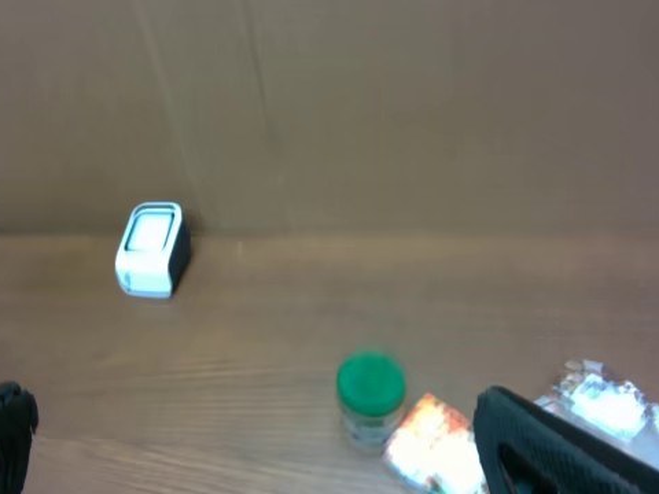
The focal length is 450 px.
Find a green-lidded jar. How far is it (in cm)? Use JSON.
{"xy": [370, 371], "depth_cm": 43.4}
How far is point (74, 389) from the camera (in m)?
0.588
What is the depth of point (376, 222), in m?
0.694
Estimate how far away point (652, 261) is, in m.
0.566
